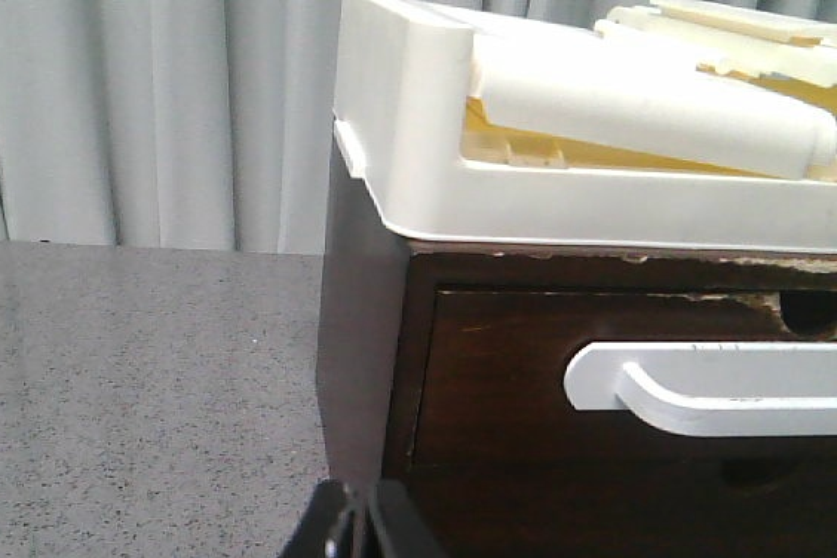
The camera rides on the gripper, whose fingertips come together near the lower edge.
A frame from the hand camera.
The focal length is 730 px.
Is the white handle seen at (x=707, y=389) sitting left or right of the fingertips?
right
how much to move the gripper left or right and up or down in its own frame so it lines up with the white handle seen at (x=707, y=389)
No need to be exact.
14 centimeters to the right / 5 centimeters down
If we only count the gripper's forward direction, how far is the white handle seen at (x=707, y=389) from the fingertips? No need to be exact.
16 centimeters
